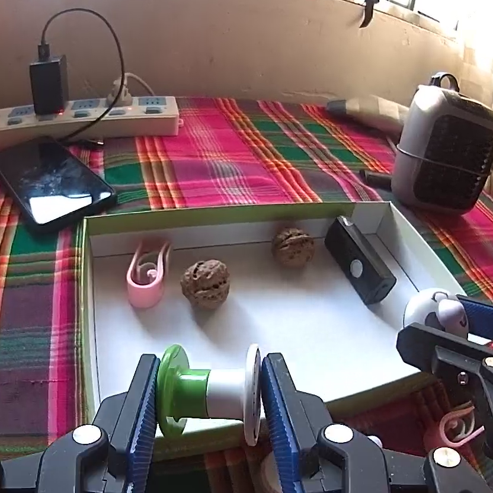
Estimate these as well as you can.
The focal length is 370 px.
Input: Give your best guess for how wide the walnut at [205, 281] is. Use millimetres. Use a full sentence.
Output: The true width of the walnut at [205, 281] is 28 millimetres.
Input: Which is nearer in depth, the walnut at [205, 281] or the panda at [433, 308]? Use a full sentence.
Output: From the camera's viewpoint, the closer of the walnut at [205, 281] and the panda at [433, 308] is the panda.
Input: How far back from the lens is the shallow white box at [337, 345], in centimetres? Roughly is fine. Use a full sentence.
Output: The shallow white box at [337, 345] appears at a camera distance of 21 centimetres.
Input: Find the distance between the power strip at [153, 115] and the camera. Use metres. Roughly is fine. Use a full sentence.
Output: From where the picture was taken, the power strip at [153, 115] is about 0.38 metres away.
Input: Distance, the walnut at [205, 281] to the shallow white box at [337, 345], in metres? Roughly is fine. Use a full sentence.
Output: The real-world distance between the walnut at [205, 281] and the shallow white box at [337, 345] is approximately 0.09 metres.
